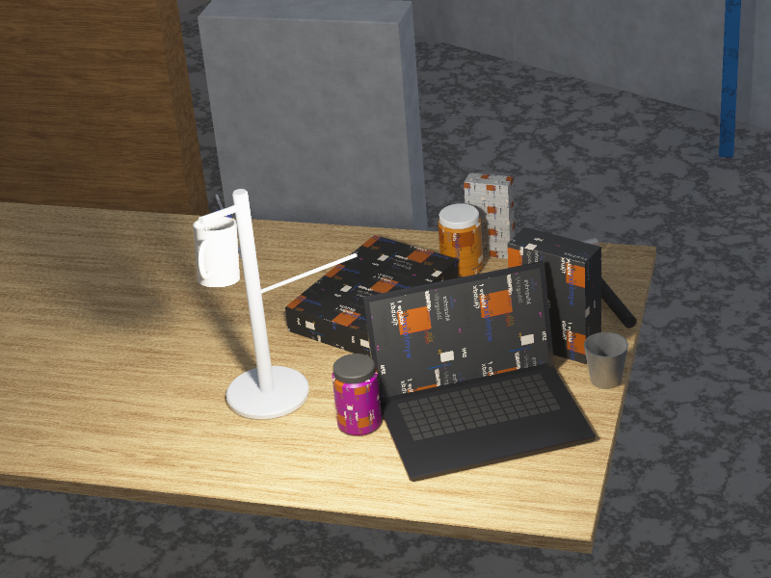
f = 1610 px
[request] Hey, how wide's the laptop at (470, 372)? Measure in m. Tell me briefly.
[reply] The width of the laptop at (470, 372) is 0.32 m.
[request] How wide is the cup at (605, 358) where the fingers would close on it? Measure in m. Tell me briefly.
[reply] The width of the cup at (605, 358) is 0.06 m.
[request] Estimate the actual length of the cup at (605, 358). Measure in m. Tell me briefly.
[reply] The maximum extent of the cup at (605, 358) is roughly 0.10 m.
